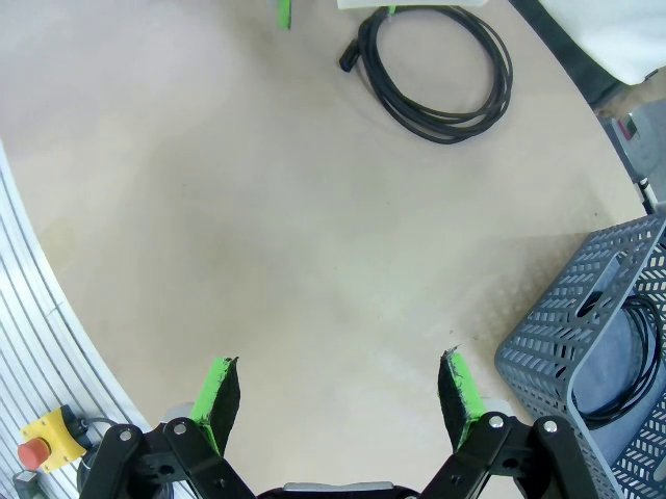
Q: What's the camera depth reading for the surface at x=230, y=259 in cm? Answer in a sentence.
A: The photo places the surface at x=230, y=259 at a depth of 30.8 centimeters.
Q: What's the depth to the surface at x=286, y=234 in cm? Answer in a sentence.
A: Measured from the camera, the surface at x=286, y=234 is 31.4 centimeters away.
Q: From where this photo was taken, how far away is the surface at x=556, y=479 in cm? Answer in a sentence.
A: The surface at x=556, y=479 lies at roughly 6.4 centimeters from the camera.
